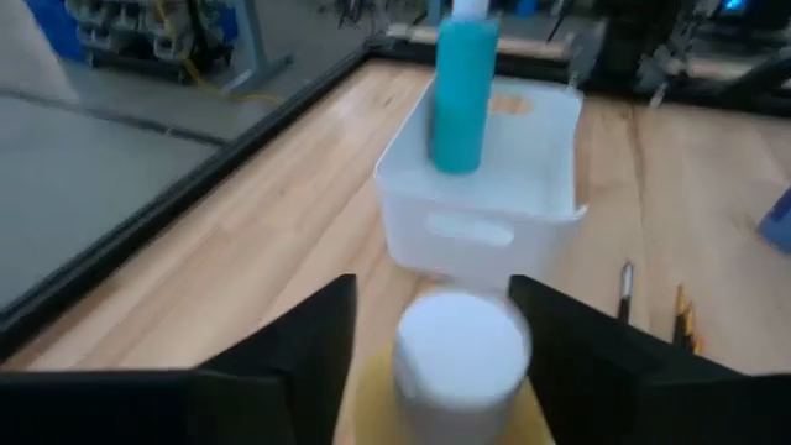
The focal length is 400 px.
Hey, is the hand aimed at the teal bottle at <461, 92> to within about 5 centimetres? Answer yes or no. No
Forward gap along the tool axis between gripper tips and the teal bottle at <461, 92>, in centimetres? Digits only. 26.3
